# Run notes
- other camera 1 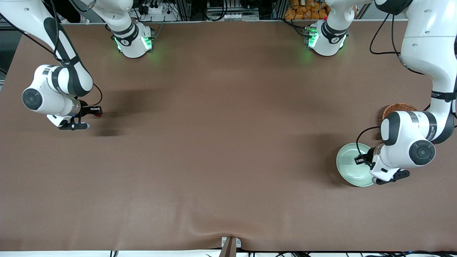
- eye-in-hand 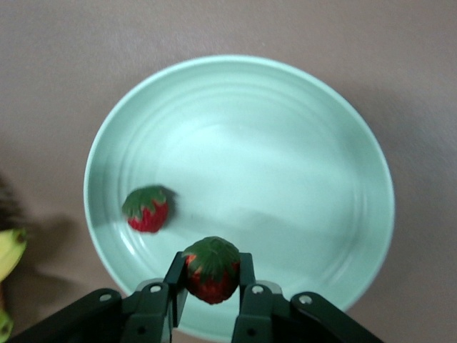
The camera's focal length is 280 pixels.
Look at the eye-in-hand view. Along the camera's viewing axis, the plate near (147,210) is 7.2in out.
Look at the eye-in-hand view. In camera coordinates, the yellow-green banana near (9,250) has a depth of 7.0in.
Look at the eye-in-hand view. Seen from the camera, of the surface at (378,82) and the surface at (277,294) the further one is the surface at (378,82).
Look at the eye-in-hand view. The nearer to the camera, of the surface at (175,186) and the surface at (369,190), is the surface at (369,190).
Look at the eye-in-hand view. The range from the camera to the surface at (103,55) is 7.2in.
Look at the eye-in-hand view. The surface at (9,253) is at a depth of 7.0in.
